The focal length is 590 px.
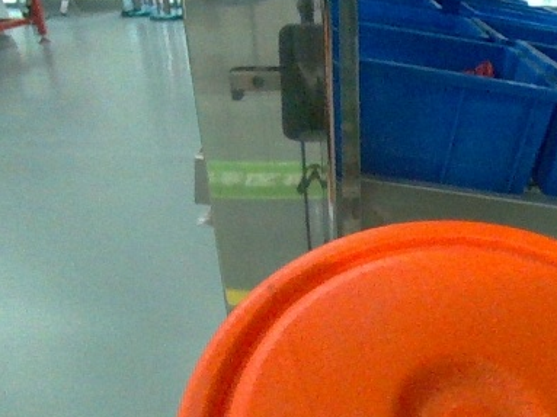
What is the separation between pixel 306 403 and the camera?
0.252ft

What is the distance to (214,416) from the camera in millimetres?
78

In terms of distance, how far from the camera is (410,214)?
822mm

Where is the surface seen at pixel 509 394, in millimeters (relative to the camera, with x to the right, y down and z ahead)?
(31, 25, 73)

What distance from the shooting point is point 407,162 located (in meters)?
0.839

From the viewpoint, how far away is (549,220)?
79.4 centimetres

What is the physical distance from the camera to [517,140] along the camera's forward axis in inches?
31.78

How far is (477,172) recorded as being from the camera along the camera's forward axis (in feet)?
2.744

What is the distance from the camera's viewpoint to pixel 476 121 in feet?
2.626

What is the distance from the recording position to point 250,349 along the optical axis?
8.3 centimetres
